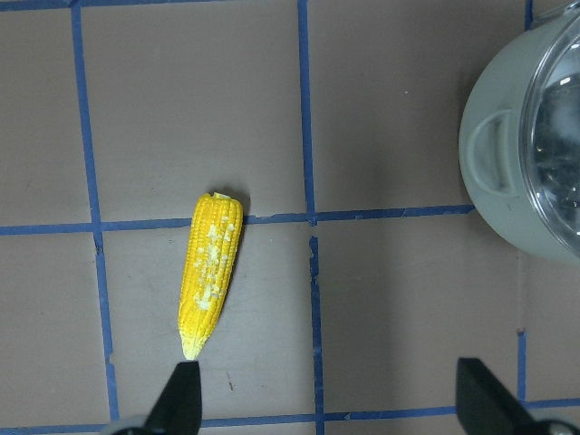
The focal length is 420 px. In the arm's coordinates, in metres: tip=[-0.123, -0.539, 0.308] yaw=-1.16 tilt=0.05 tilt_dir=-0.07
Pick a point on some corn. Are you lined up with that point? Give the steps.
Corn: at (216, 221)
Where the gripper would land: (298, 252)
Error right in the image ~ -0.084 m
Error up in the image ~ 0.040 m
Image right, in the arm's axes = (cos(yaw), sin(yaw)) = (cos(-1.16), sin(-1.16)) = (0.399, -0.917)
Image up, in the arm's axes = (-sin(yaw), cos(yaw)) = (0.917, 0.399)
Move = error right * image right + error up * image up = -0.084 * (0.399, -0.917) + 0.040 * (0.917, 0.399) = (0.003, 0.093) m
Target = tip + move = (-0.123, -0.539) + (0.003, 0.093) = (-0.120, -0.446) m
Distance to move = sqrt(0.003**2 + 0.093**2) = 0.093 m
Lined up (within 0.02 m)? 0.093 >= 0.02, so no
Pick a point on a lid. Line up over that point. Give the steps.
Lid: at (550, 120)
Where the gripper would land: (298, 252)
Error right in the image ~ 0.254 m
Error up in the image ~ 0.136 m
Image right, in the arm's axes = (cos(yaw), sin(yaw)) = (cos(-1.16), sin(-1.16)) = (0.399, -0.917)
Image up, in the arm's axes = (-sin(yaw), cos(yaw)) = (0.917, 0.399)
Move = error right * image right + error up * image up = 0.254 * (0.399, -0.917) + 0.136 * (0.917, 0.399) = (0.226, -0.179) m
Target = tip + move = (-0.123, -0.539) + (0.226, -0.179) = (0.103, -0.718) m
Distance to move = sqrt(0.226**2 + (-0.179)**2) = 0.288 m
Lined up to begin with (within 0.02 m)? 0.288 >= 0.02, so no
